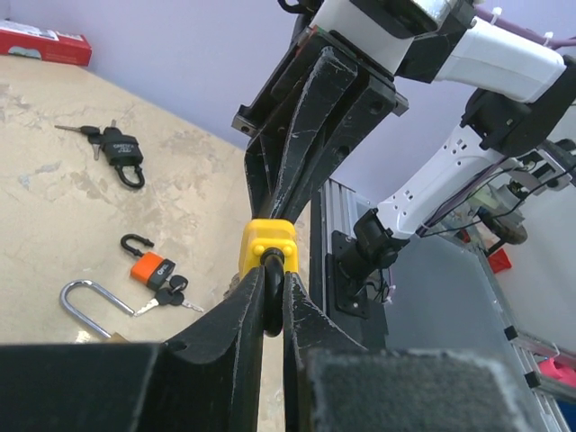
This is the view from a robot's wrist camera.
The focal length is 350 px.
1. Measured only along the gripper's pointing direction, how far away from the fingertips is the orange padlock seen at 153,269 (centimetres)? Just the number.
17.6
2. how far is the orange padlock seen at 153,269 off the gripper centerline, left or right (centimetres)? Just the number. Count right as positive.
-17.4
